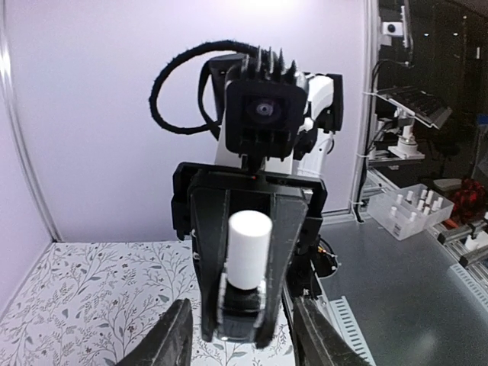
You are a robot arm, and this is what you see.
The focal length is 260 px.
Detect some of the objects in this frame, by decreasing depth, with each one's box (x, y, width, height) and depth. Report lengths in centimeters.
- clear plastic bin: [368, 185, 86, 55]; 63.7 cm
- black computer keyboard: [377, 86, 75, 43]; 57.4 cm

